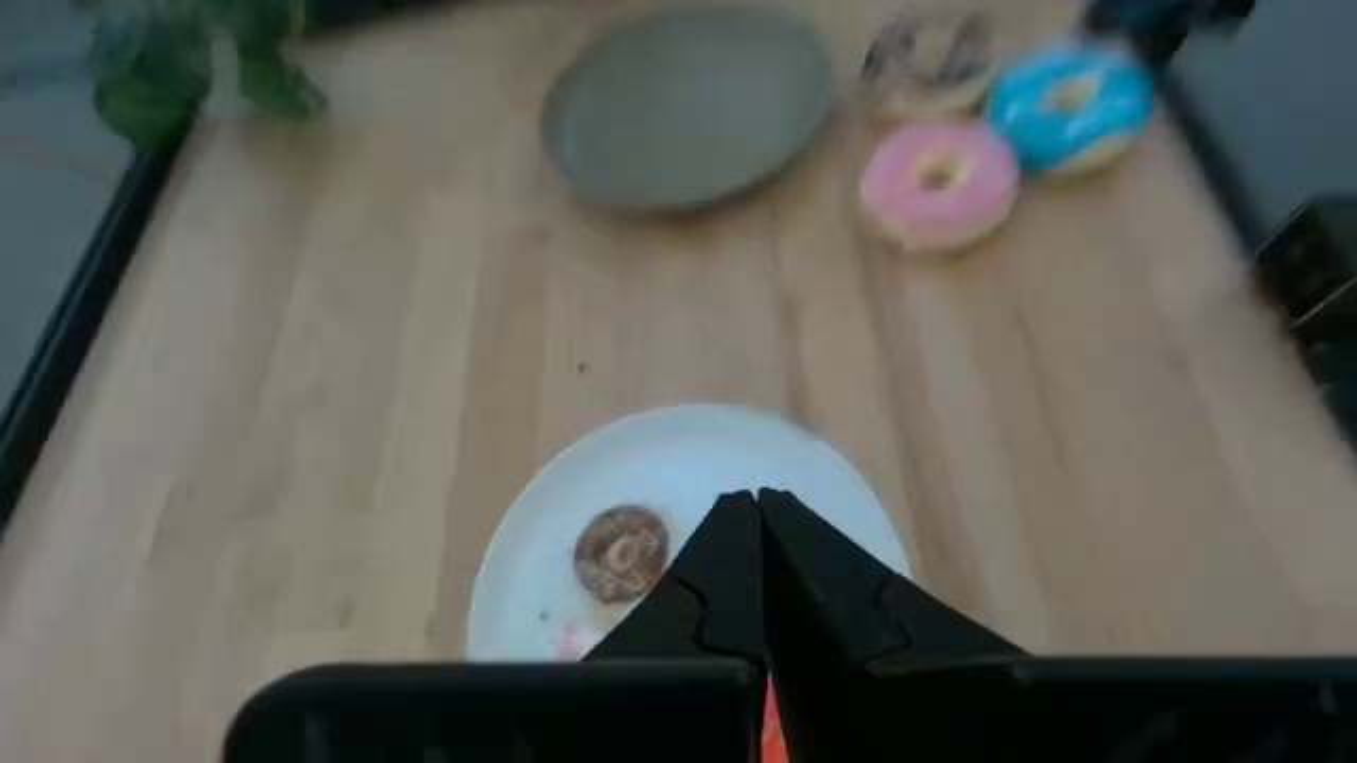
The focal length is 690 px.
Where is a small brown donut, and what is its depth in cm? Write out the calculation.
Pixel: (624, 539)
Edge pixels: (621, 507), (621, 602)
Apparent span = 602 - 507 = 95 px
True span ≈ 4.6 cm
Depth = focal length × true span / apparent span = 690 × 4.6 / 95 = 33.4 cm
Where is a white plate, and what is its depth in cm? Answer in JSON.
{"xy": [671, 456], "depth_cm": 34.7}
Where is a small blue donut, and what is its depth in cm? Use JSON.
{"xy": [1071, 98], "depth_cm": 38.3}
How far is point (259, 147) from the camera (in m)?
0.567
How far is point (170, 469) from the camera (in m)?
0.423
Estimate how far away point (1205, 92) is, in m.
0.405
